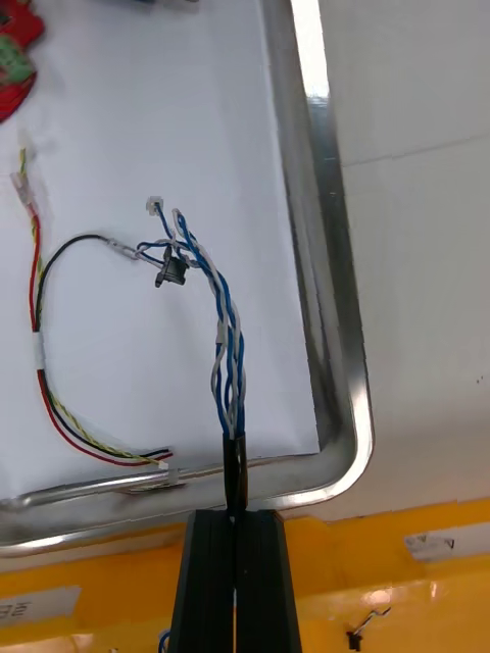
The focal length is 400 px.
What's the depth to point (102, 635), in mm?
Point (102, 635) sits about 211 mm away.

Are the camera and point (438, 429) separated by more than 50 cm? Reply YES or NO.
NO

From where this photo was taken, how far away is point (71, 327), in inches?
Roughly 9.1 in.

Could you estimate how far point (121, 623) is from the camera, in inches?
About 8.3 in.

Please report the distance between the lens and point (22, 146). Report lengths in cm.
It's 20.3 cm away.

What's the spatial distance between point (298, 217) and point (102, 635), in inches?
Approximately 9.7 in.

